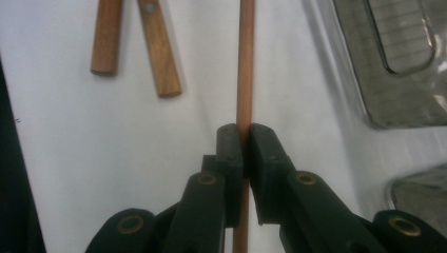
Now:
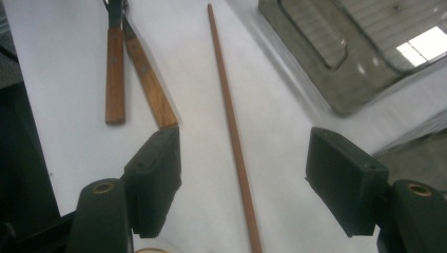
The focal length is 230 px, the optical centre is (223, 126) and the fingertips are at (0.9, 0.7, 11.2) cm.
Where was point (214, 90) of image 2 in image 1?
[234, 57]
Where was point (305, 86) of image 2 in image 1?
[344, 80]
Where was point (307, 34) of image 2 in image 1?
[378, 19]
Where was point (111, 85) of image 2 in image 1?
[103, 21]
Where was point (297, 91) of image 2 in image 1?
[334, 83]
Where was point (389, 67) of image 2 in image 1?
out of view
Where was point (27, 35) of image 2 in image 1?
out of view
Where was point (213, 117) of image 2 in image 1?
[225, 93]
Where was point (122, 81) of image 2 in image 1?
[119, 18]
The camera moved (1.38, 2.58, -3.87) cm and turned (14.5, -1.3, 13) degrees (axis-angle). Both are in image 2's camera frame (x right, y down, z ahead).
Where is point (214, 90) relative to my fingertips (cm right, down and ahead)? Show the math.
In image 1: (234, 57)
Lens distortion: small
With the camera's turn undone = (234, 57) rotated by (-14.5, 1.3, -13) degrees = (230, 115)
Parallax in y = 115 - 90 = 25 px
Pixels from centre = 115 - 126 = -11 px
Depth = (focal length * move down - pixels from centre * move ahead) / parallax = (230 * 2.58 - (-11) * (-3.87)) / 25 = (593.4 - 42.57) / 25 = 550.83 / 25 = 22.0 cm
Right of the camera = (x - centre x) * depth / focal length = (214 - 223) * 22.0 / 230 = -0.9 cm
Down from the camera = (y - centre y) * depth / focal length = (90 - 126) * 22.0 / 230 = -3.4 cm
Offset = (right, down, depth) - fingertips = (-0.9, -3.4, 22.0) - (0.9, 0.7, 11.2) = (-1.8, -4.1, 10.8) cm
Would the fingertips close on that exact spot? no
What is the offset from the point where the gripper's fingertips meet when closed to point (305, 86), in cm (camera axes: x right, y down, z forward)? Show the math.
In image 1: (344, 80)
Lens distortion: small
With the camera's turn undone = (344, 80) rotated by (-14.5, 1.3, -13) degrees = (340, 112)
Parallax in x = 340 - 305 = 35 px
Pixels from centre = 340 - 223 = 117 px
Depth = (focal length * move right - pixels from centre * move ahead) / parallax = (230 * 1.38 - 117 * (-3.87)) / 35 = (317.4 - (-452.79)) / 35 = 770.19 / 35 = 22.0 cm
Right of the camera = (x - centre x) * depth / focal length = (305 - 223) * 22.0 / 230 = 7.8 cm
Down from the camera = (y - centre y) * depth / focal length = (86 - 126) * 22.0 / 230 = -3.8 cm
Offset = (right, down, depth) - fingertips = (7.8, -3.8, 22.0) - (0.9, 0.7, 11.2) = (6.9, -4.5, 10.8) cm
Would the fingertips close on that exact spot? no
